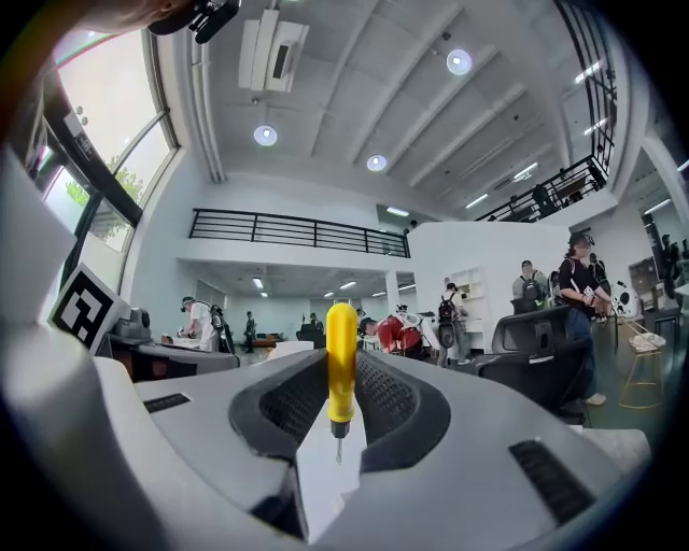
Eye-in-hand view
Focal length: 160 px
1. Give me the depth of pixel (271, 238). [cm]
Depth: 360 cm.
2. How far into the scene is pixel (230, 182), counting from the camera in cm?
It's roughly 347 cm from the lens.
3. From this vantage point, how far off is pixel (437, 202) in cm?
Estimated at 620 cm.
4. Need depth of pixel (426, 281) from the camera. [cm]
Roughly 403 cm from the viewpoint.
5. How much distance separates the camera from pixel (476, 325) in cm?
Pixel (476, 325) sits about 261 cm away.
